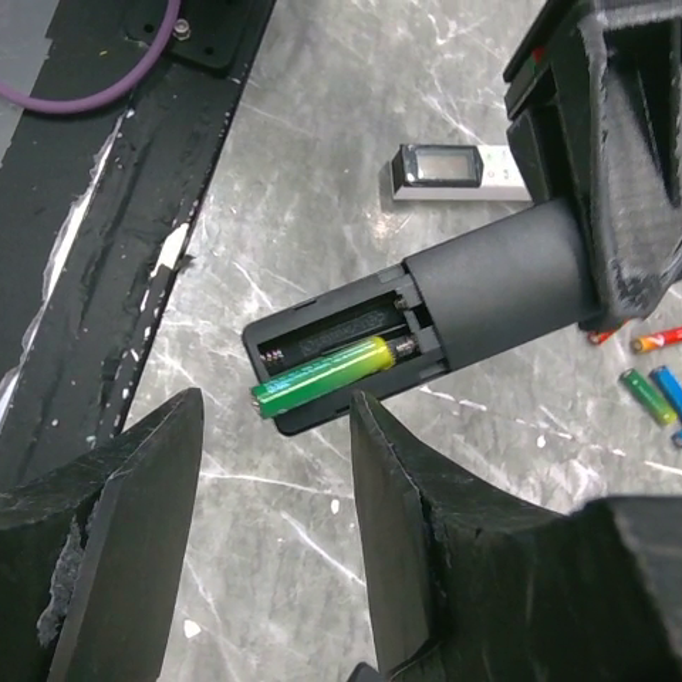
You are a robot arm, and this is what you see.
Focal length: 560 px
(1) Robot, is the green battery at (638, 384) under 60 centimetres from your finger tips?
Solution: Yes.
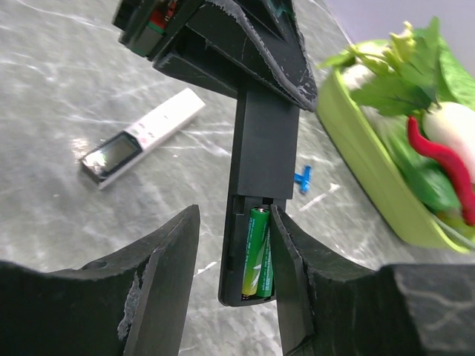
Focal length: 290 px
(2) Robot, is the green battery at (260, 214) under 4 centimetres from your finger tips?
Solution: Yes.
